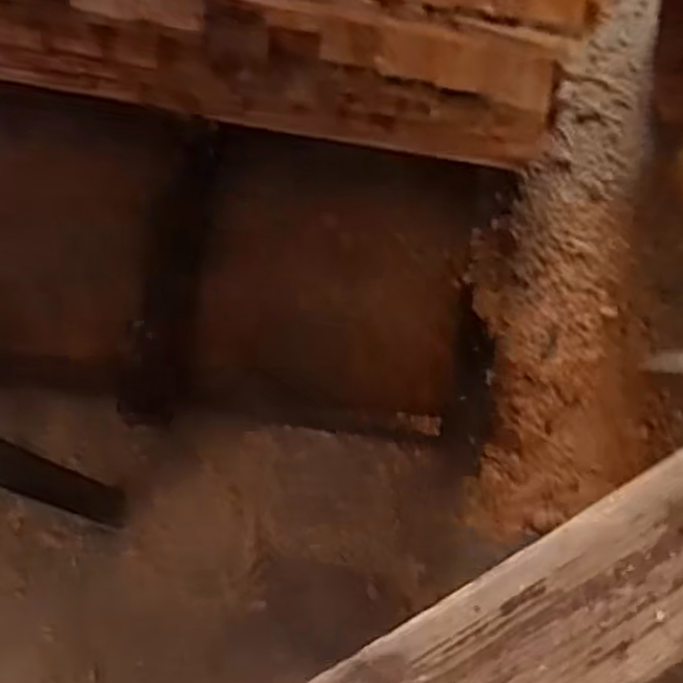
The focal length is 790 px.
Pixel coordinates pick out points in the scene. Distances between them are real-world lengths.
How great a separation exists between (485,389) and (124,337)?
555 mm

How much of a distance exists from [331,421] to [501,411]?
0.267 m

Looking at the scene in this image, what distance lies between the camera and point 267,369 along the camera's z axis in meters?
1.287

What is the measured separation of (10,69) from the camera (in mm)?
1329

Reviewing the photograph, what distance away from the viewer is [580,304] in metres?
1.325

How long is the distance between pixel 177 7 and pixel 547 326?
2.206ft

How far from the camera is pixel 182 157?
4.464 ft

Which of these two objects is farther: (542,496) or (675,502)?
(542,496)

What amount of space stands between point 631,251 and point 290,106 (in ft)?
2.046

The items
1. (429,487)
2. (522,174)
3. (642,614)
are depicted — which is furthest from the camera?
(522,174)

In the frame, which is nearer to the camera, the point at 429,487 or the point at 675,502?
the point at 675,502

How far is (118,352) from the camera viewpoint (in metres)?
1.294

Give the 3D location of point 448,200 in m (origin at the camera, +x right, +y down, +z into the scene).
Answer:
(0.180, -0.212, 1.317)

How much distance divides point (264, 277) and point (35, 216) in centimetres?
35.0

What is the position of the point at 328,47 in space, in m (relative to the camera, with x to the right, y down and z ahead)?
(-0.004, -0.354, 1.107)

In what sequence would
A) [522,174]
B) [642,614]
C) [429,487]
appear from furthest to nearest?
[522,174]
[429,487]
[642,614]

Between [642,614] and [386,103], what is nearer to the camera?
[642,614]

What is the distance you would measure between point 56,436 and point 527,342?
0.737m

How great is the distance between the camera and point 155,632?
1187mm

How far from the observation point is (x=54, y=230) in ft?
4.452

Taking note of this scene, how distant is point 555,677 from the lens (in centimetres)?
47.3

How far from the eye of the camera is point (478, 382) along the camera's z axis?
1196mm

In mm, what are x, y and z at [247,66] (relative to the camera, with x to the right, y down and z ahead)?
(-112, -352, 1200)
